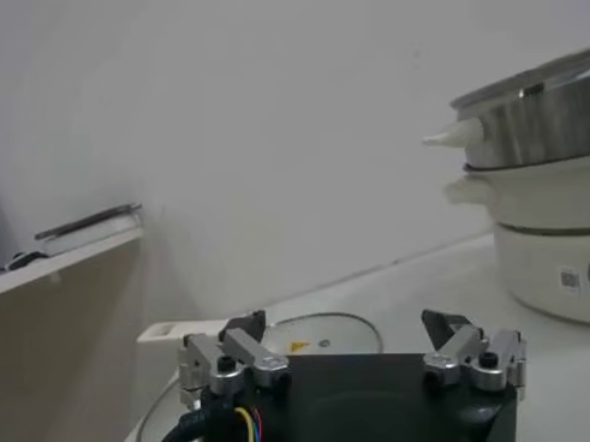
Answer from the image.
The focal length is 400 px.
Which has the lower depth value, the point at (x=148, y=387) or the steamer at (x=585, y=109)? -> The steamer at (x=585, y=109)
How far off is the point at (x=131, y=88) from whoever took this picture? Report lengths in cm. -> 70.5 centimeters
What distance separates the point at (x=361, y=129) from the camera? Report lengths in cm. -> 65.8 centimeters
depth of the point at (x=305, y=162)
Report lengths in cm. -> 68.2 centimeters
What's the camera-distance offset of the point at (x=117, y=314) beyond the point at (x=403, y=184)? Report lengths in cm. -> 12.5 centimeters
